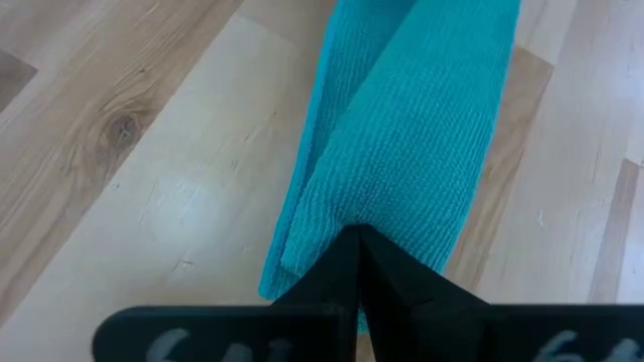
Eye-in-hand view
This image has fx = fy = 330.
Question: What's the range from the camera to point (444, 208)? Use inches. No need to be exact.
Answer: 4

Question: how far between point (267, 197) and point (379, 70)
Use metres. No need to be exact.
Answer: 0.06

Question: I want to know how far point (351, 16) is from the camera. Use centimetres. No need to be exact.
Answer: 12

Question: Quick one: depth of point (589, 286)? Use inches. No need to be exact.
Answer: 5

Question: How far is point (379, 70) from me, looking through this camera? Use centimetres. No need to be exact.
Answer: 11

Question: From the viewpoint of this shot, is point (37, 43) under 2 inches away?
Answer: no

